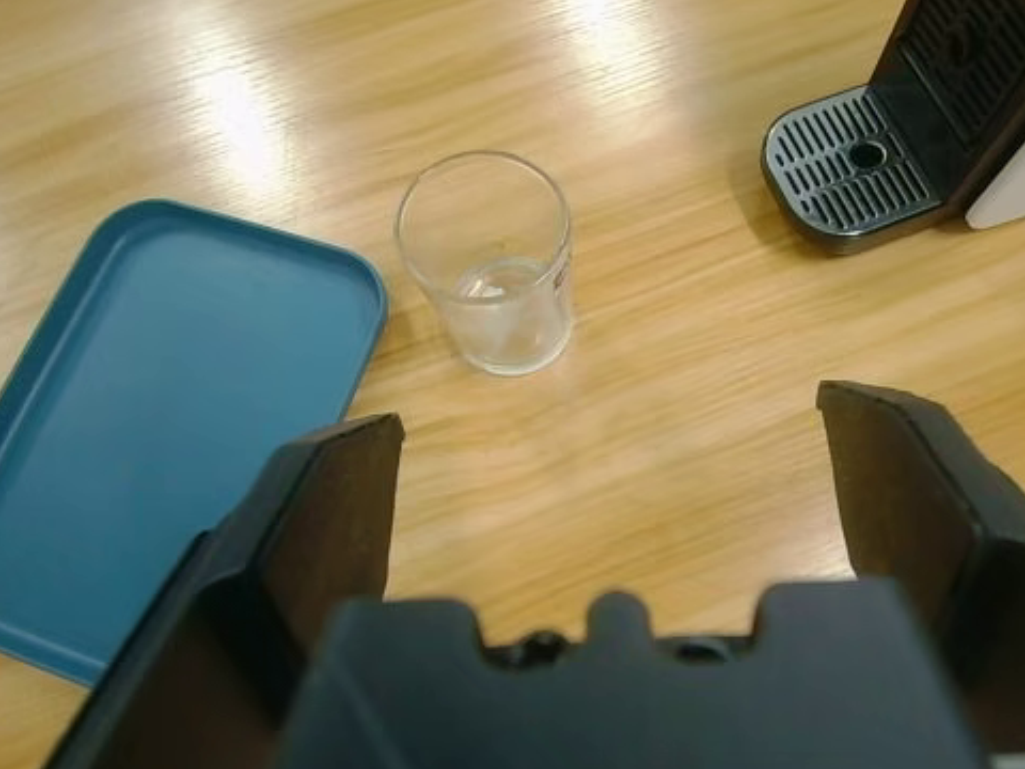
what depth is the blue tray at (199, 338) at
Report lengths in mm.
The camera is 337 mm from the blue tray at (199, 338).
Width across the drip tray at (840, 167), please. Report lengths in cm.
I'd put it at 7.5 cm.
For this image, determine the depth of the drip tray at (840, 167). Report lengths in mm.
Somewhere near 335 mm.
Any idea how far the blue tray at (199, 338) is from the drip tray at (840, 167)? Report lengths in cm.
That's roughly 35.2 cm.
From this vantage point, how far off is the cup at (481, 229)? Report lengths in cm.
That's 33.0 cm.
